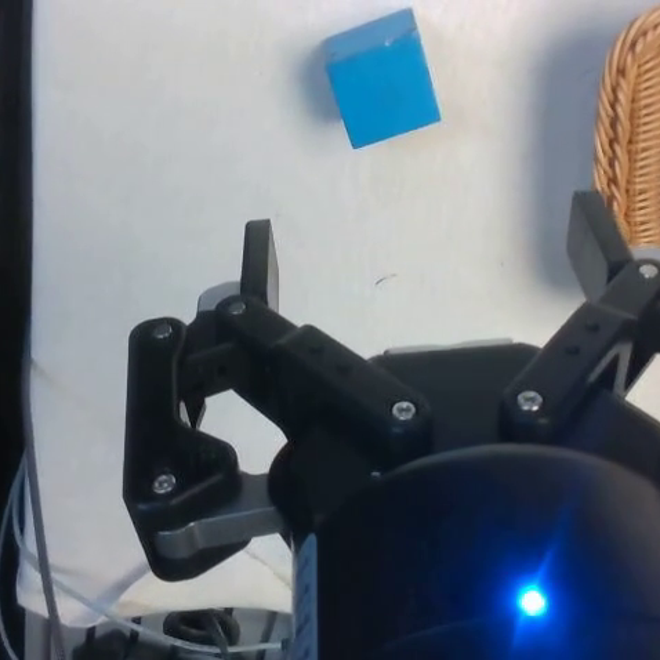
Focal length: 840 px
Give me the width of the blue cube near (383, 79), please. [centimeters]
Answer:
5.0
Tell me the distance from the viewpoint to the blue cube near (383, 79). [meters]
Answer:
0.434
